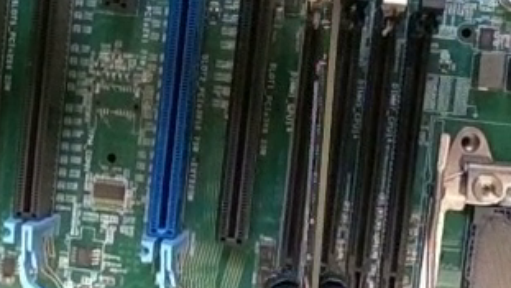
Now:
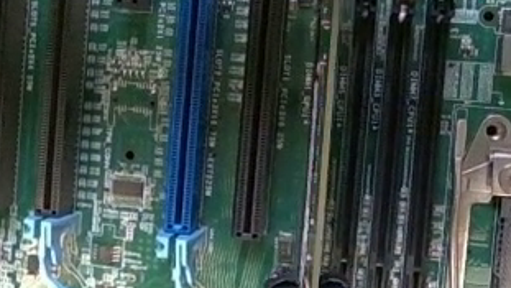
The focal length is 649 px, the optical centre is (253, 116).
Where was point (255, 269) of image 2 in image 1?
[236, 272]
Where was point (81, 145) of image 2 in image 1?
[61, 147]
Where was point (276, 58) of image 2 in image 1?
[263, 66]
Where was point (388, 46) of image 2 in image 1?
[371, 58]
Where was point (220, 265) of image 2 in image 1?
[201, 269]
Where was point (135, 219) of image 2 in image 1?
[116, 223]
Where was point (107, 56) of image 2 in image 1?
[90, 58]
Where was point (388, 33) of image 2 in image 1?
[371, 46]
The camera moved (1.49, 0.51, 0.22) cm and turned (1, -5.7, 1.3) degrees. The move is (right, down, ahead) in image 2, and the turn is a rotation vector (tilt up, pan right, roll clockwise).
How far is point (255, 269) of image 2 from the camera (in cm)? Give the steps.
In image 1: (236, 272)
Lens distortion: small
Without the rotation = (236, 272) rotated by (-1, 5.7, -1.3) degrees = (304, 284)
Disparity in x = 304 − 255 = 49 px
Pixels from centre = 304 − 253 = 51 px
Depth = (focal length × move right − pixels from centre × move ahead) / disparity = (649 × 1.49 − 51 × 0.22) / 49 = (967.01 − 11.22) / 49 = 955.79 / 49 = 19.5 cm
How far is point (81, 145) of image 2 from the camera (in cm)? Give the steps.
In image 1: (61, 147)
Lens distortion: small
Without the rotation = (61, 147) rotated by (-1, 5.7, -1.3) degrees = (130, 161)
Disparity in x = 130 − 81 = 49 px
Pixels from centre = 130 − 253 = -123 px
Depth = (focal length × move right − pixels from centre × move ahead) / disparity = (649 × 1.49 − (-123) × 0.22) / 49 = (967.01 − (-27.06)) / 49 = 994.07 / 49 = 20.3 cm
